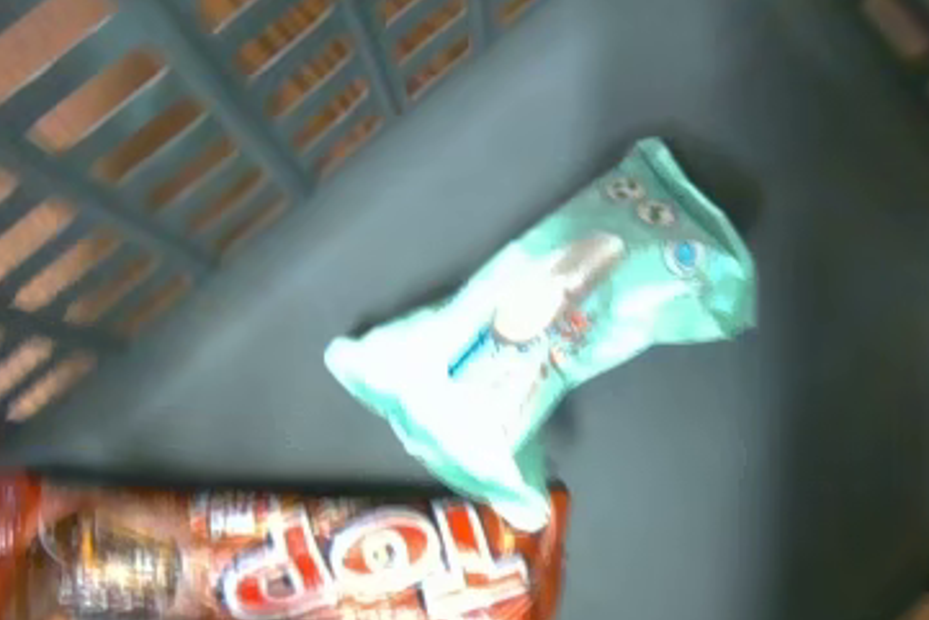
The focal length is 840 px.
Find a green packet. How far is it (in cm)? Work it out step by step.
Pixel: (629, 273)
Edges: (413, 454), (693, 189)
Span in pixels = √((693 - 413)² + (454 - 189)²) = 386 px
Physical span ≈ 11.5 cm
Depth = focal length × physical span / span in pixels = 840 × 11.5 / 386 = 25.0 cm
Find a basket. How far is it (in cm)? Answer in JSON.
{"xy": [135, 140], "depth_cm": 17.0}
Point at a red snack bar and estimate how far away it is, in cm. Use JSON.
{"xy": [400, 567], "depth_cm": 25.3}
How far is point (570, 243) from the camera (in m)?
0.242
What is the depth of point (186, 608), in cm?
24.7
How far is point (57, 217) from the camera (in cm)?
17.3
